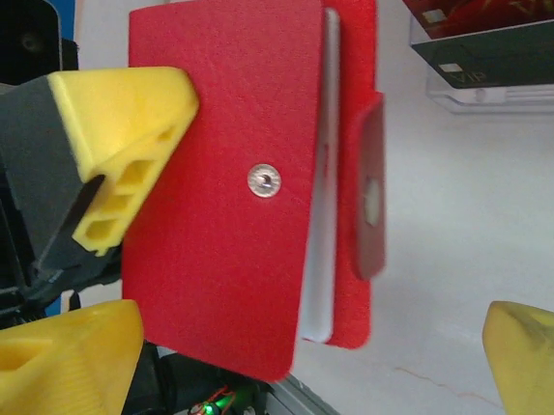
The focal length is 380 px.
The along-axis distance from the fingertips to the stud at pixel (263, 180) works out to 2 cm.
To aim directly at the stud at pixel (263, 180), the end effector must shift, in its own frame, up.
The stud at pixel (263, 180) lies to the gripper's left.
